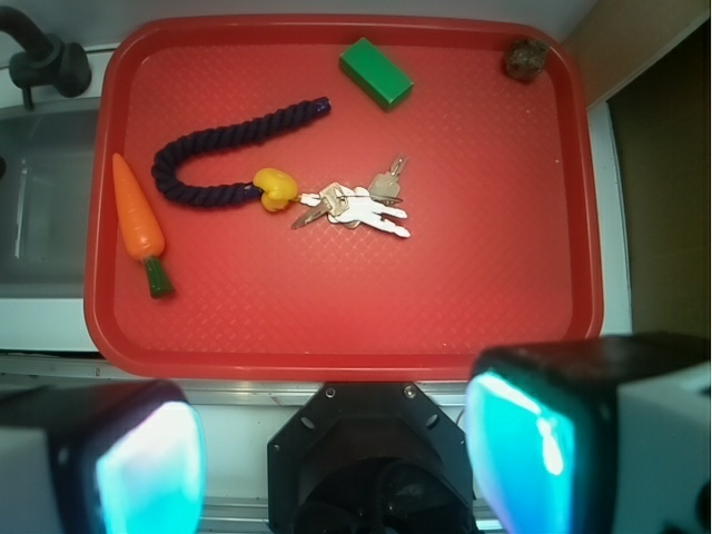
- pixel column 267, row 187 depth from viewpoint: 290 mm.
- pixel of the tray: column 500, row 300
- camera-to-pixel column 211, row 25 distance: 299 mm.
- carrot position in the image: column 139, row 218
